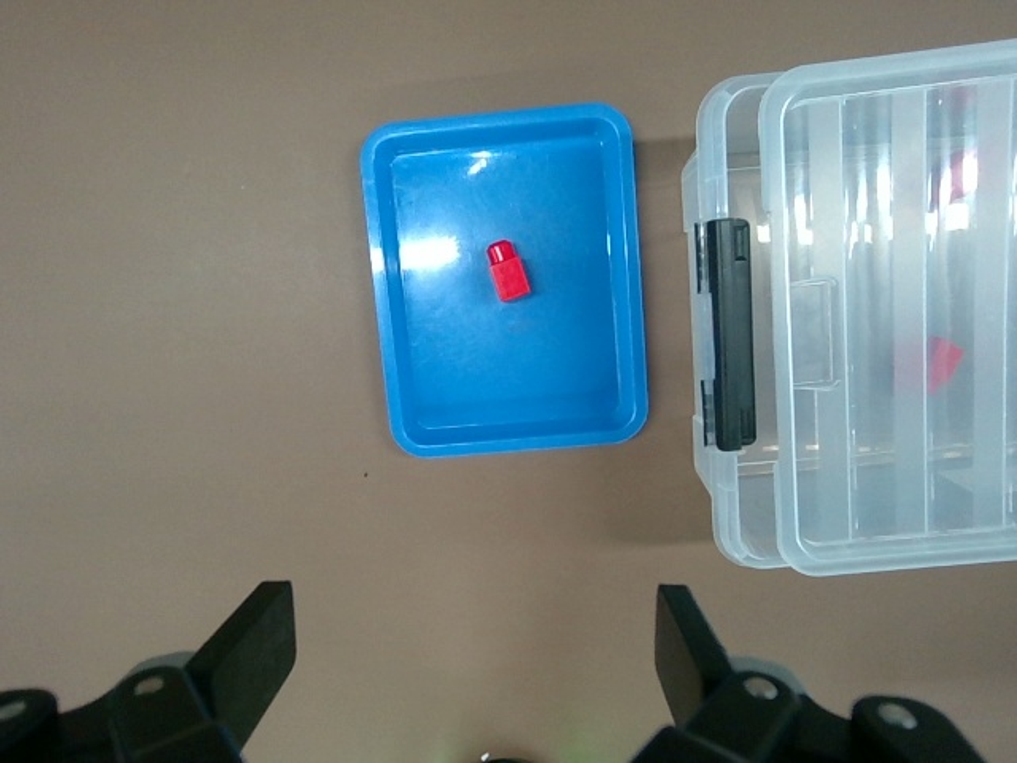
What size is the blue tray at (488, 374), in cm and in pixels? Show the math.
Physical size ~ 33.0 cm
Edges: (493, 115), (519, 449)
Size in the image = sqrt((519 - 493)**2 + (449 - 115)**2) = 335 px
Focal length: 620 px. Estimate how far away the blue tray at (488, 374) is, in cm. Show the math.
Distance = focal length * physical size / size in the image = 620 * 33.0 / 335 = 61.1 cm
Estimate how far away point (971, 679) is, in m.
0.698
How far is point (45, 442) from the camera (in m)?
0.671
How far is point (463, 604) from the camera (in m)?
0.693
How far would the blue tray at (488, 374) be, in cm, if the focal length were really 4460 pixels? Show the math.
Distance = focal length * physical size / size in the image = 4460 * 33.0 / 335 = 439.3 cm
